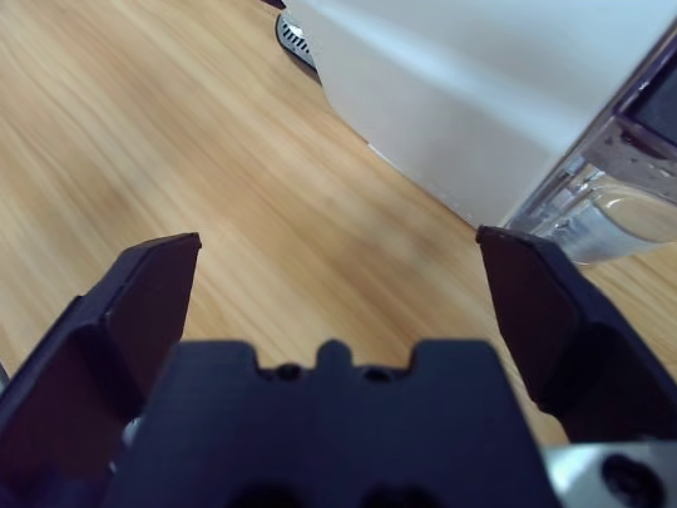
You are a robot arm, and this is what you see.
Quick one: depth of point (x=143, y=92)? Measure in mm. 370 millimeters.
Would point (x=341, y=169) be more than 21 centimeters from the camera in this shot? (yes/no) Yes.
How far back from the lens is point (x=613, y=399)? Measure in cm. 7.2 centimeters.
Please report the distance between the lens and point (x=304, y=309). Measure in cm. 29.6 centimeters.
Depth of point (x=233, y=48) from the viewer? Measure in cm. 35.8 centimeters.
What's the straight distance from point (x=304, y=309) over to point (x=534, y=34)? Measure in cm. 23.0 centimeters.
